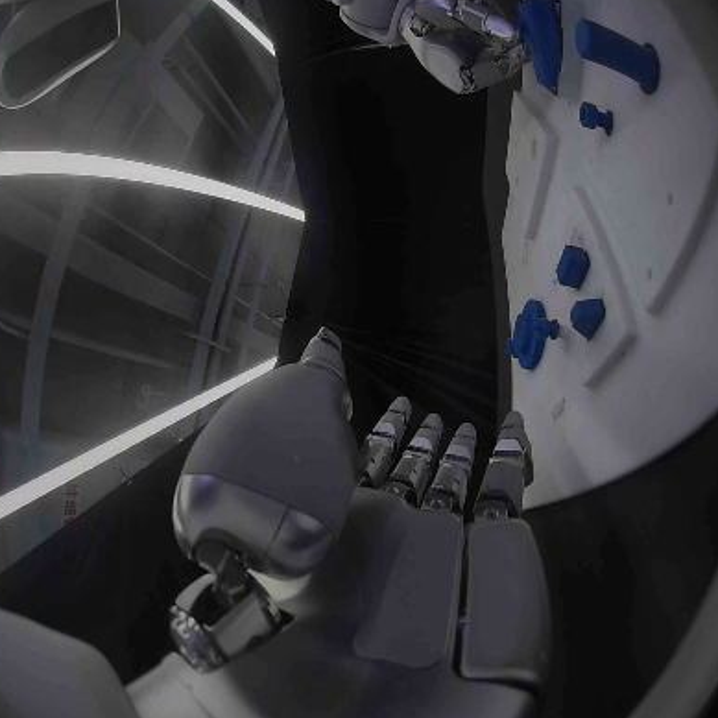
**Question:** Along the viewing direction, how far away is the spot at (x=353, y=65)? Reply in plain English.
**Answer:** The z-distance from the camera to the spot at (x=353, y=65) is 0.91 metres.

**Question:** Give the depth of the spot at (x=528, y=309) relative to the camera. Reply in plain English.
**Answer:** From the lens, the spot at (x=528, y=309) is about 0.21 metres away.

**Question:** From this vantage point, how far off is the spot at (x=532, y=320)? Reply in plain English.
**Answer:** Along the camera's viewing axis, the spot at (x=532, y=320) is 0.21 metres out.

